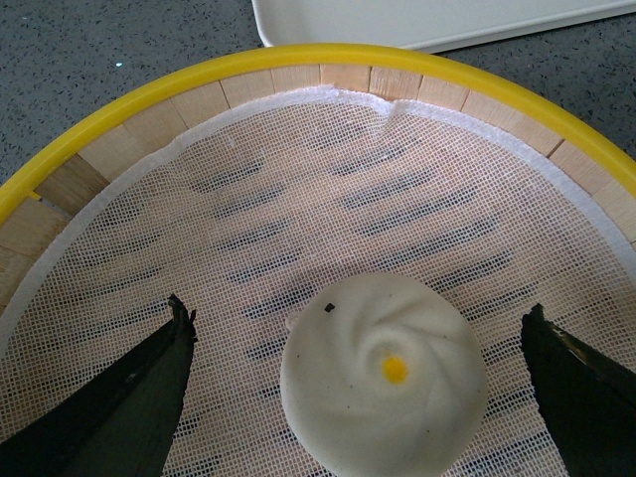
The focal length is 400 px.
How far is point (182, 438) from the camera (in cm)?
11.8
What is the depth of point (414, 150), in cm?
14.1
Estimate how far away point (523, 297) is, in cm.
12.7
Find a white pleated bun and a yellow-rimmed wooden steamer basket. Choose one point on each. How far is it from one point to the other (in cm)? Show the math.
White pleated bun: pixel (384, 388), depth: about 9.0 cm
Yellow-rimmed wooden steamer basket: pixel (130, 110), depth: about 12.2 cm
Gap in the image plane: about 10.4 cm
Depth gap = 12.2 - 9.0 = 3.2 cm
Straight-line distance = sqrt(gap in the image plane^2 + depth gap^2) = sqrt(10.4^2 + 3.2^2) = 10.9 cm
